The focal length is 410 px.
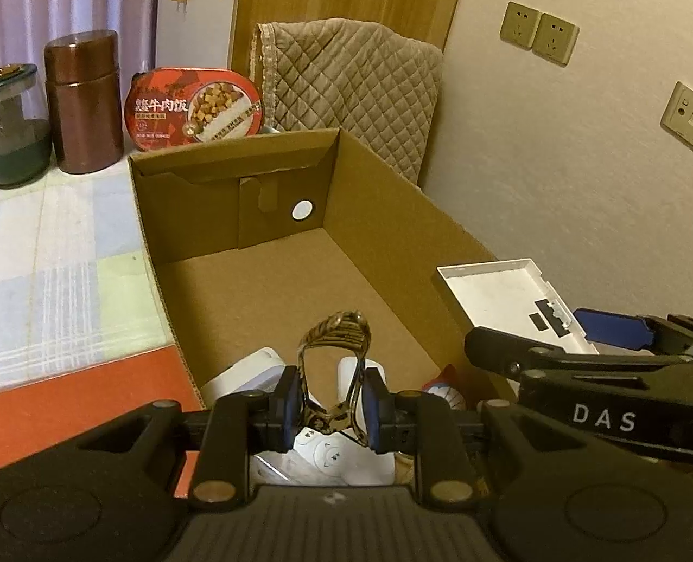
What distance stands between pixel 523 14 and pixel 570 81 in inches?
6.89

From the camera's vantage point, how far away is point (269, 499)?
0.06 m

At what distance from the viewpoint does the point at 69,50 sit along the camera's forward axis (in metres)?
0.37

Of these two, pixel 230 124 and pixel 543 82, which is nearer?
pixel 230 124

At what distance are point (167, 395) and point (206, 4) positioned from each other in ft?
2.47

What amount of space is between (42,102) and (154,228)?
32.4cm

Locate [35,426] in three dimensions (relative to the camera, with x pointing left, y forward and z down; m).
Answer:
(0.246, 0.236, 0.116)

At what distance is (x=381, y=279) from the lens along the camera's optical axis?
0.41m

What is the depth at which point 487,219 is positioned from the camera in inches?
34.91

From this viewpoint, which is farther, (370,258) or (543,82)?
(543,82)

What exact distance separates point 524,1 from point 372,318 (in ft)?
2.39

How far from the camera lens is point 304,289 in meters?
0.40

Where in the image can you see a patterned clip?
(336, 361)

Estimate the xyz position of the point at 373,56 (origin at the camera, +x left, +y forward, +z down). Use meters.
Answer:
(-0.053, 0.683, -0.425)

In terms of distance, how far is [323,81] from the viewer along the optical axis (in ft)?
2.17

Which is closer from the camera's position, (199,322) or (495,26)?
(199,322)

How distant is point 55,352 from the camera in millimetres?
286

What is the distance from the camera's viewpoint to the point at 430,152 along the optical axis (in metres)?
0.97
